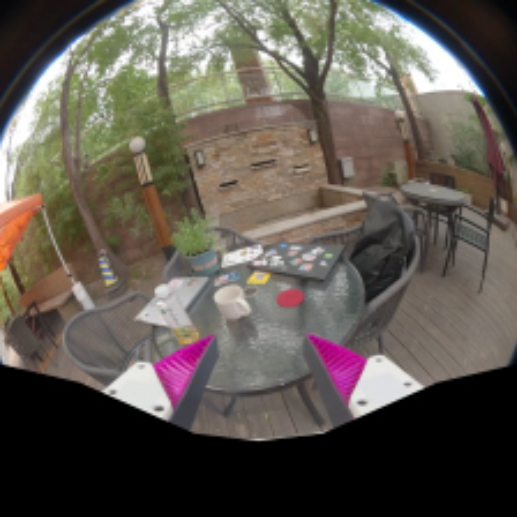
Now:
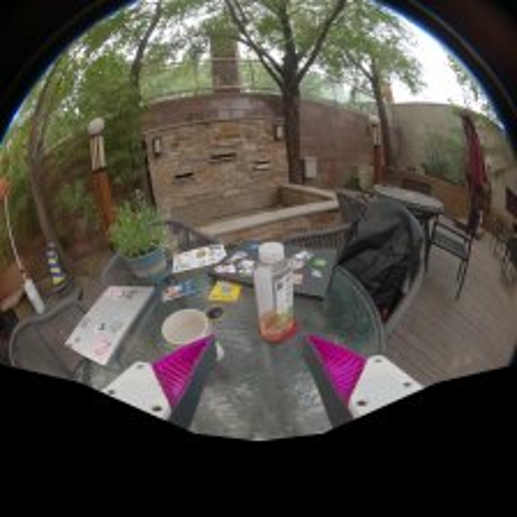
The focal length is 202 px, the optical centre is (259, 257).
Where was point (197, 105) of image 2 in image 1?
[231, 115]
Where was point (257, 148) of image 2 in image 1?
[294, 153]
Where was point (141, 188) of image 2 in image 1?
[190, 197]
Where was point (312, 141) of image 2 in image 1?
[346, 142]
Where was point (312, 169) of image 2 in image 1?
[350, 169]
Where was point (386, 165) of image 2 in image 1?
[419, 158]
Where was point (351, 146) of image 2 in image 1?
[383, 143]
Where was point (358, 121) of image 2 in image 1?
[387, 116]
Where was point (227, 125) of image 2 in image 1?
[263, 134]
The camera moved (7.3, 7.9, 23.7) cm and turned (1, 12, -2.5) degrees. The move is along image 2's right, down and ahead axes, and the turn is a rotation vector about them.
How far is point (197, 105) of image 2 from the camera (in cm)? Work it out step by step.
Same point in image 1: (231, 115)
Lens distortion: too large to triangulate
Depth by eye ~ 251.3 cm
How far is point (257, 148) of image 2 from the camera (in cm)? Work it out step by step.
Same point in image 1: (294, 153)
Lens distortion: too large to triangulate
Depth by eye ~ 328.6 cm
